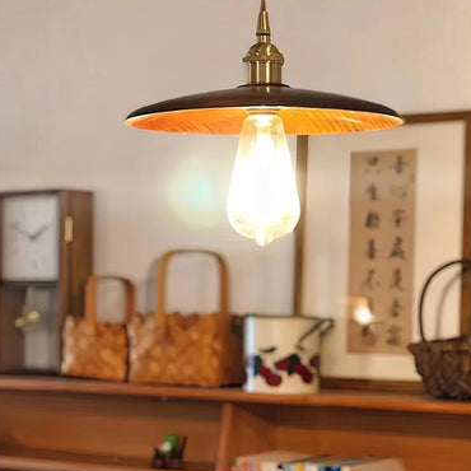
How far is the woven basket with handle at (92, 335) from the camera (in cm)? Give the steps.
Edges: (104, 275), (92, 380)
Real size ≈ 21.7 cm
Apparent size = √((104 − 92)² + (380 − 275)²) = 106 px
Focal length ≈ 1280 px
Distance = focal length × real size / apparent size = 1280 × 21.7 / 106 = 262.0 cm
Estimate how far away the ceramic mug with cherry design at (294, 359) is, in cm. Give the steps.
Edges: (243, 326), (333, 326)
Real size ≈ 16.8 cm
Apparent size = 333 − 243 = 90 px
Distance = focal length × real size / apparent size = 1280 × 16.8 / 90 = 238.9 cm
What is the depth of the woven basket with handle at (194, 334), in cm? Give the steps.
Edges: (185, 249), (185, 386)
Real size ≈ 27.2 cm
Apparent size = 386 − 249 = 137 px
Distance = focal length × real size / apparent size = 1280 × 27.2 / 137 = 254.1 cm
